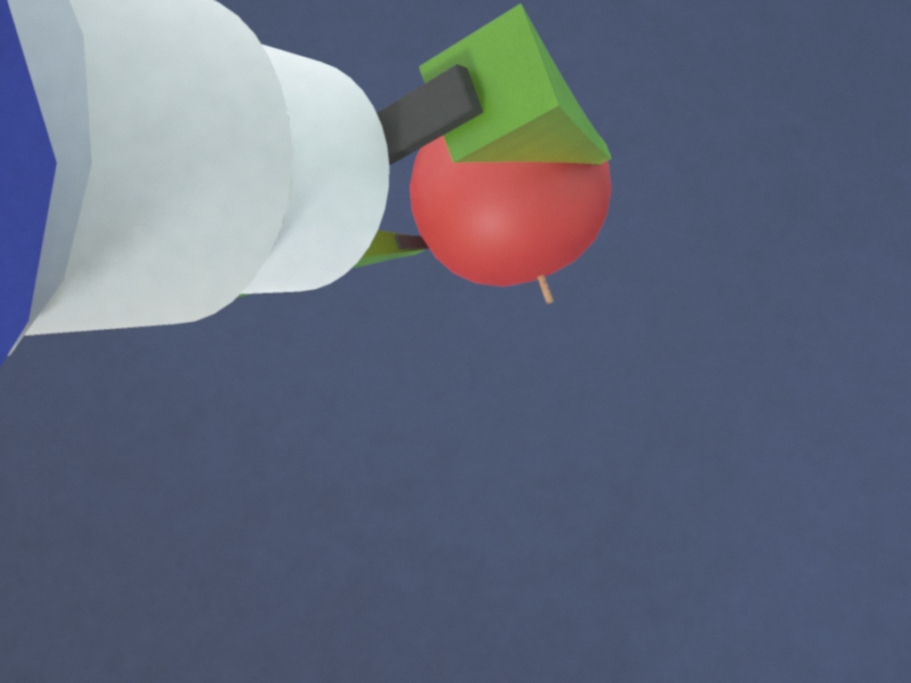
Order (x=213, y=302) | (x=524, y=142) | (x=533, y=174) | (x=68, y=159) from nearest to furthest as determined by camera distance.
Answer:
(x=68, y=159), (x=213, y=302), (x=524, y=142), (x=533, y=174)

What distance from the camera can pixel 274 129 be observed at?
170mm

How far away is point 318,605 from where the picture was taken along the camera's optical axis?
1.240m

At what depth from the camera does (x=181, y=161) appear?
0.151 meters

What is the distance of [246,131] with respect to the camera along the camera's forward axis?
16.4cm

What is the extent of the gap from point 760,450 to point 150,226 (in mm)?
1294

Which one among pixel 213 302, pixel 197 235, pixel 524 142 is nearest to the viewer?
pixel 197 235

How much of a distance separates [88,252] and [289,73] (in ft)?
0.223

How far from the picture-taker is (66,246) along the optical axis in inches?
5.19

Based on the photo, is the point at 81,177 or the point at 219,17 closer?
the point at 81,177

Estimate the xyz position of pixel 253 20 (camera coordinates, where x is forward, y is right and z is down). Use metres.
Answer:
(1.744, -0.385, -0.612)

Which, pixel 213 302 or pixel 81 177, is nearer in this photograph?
pixel 81 177

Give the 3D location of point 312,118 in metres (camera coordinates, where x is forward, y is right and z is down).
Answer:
(0.190, -0.030, -0.046)

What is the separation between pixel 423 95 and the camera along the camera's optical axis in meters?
0.212

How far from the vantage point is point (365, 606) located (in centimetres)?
123.9

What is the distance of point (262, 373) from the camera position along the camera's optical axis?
4.597 feet

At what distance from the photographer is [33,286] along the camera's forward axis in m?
0.116

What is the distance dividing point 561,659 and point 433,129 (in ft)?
3.631

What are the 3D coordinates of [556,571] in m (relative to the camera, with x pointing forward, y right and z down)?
(1.257, 0.139, 0.316)

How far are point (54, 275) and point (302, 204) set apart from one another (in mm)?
65

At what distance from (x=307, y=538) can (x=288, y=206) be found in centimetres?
115.2

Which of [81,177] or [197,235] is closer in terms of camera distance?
[81,177]

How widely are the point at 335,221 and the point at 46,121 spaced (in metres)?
0.083
